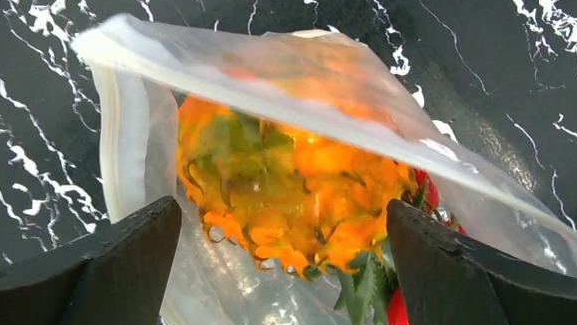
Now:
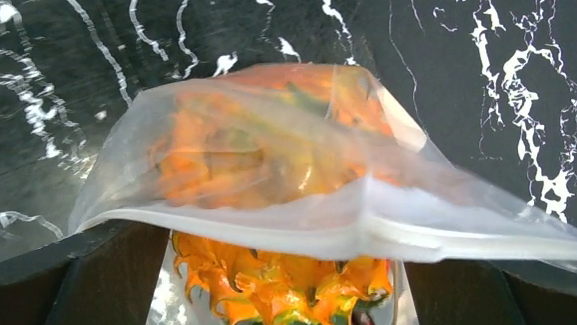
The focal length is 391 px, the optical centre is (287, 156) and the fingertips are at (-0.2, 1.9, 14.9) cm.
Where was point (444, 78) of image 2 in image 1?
[481, 25]
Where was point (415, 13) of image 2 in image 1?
out of view
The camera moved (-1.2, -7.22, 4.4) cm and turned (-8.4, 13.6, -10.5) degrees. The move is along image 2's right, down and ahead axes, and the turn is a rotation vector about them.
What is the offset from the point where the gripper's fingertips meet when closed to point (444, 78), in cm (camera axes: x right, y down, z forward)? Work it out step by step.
Match in image 1: (481, 25)
Lens distortion: small
Corrected for the turn = (481, 25) rotated by (8.4, -13.6, 10.5) degrees = (407, 2)
Disparity in y = 2 - 78 = -76 px
Pixels from centre = 2 - 156 = -154 px
Depth = (focal length * move down - pixels from centre * move ahead) / disparity = (391 * (-7.22) - (-154) * 4.4) / (-76) = (-2823.02 - (-677.6)) / (-76) = -2145.42 / (-76) = 28.2 cm
Right of the camera = (x - centre x) * depth / focal length = (444 - 287) * 28.2 / 391 = 11.3 cm
Down from the camera = (y - centre y) * depth / focal length = (78 - 156) * 28.2 / 391 = -5.6 cm
From the fingertips = (right, down, depth) - fingertips = (11.3, -5.6, 28.2) - (-0.2, 1.9, 14.9) = (11.5, -7.5, 13.3) cm
Between the fingers? no
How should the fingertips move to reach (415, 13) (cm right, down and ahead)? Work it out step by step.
Match in image 1: out of view, so can't triangulate
Depth by eye ≈ 26.8 cm
Right of the camera ≈ 8.9 cm
Down from the camera ≈ -9.9 cm
From the fingertips = (right, down, depth) - fingertips = (8.9, -9.9, 26.8) - (-0.2, 1.9, 14.9) = (9.1, -11.8, 11.9) cm
Between the fingers? no
